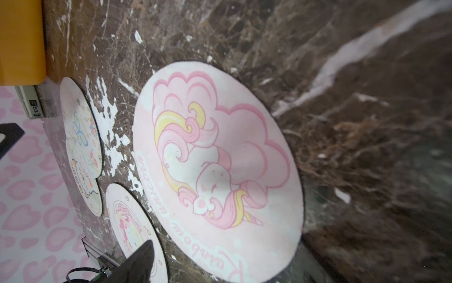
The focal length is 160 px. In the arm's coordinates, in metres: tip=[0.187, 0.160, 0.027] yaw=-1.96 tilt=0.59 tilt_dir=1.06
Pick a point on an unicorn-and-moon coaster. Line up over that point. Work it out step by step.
Unicorn-and-moon coaster: pixel (217, 170)
Going straight down, the gripper lands at: (242, 207)
Gap right in the image ≈ -0.022 m
Gap up in the image ≈ 0.020 m
Image right, in the arm's axes = (cos(yaw), sin(yaw)) = (cos(-1.96), sin(-1.96)) = (-0.379, -0.925)
Image up, in the arm's axes = (-sin(yaw), cos(yaw)) = (0.925, -0.379)
Move = gap right × image right + gap up × image up = -0.022 × (-0.379, -0.925) + 0.020 × (0.925, -0.379) = (0.027, 0.013) m
Target = tip + move = (0.187, 0.160) + (0.027, 0.013) = (0.214, 0.173) m
Distance to move = √(0.027² + 0.013²) = 0.030 m
Already lined up (within 0.02 m)? 0.030 ≥ 0.02, so no
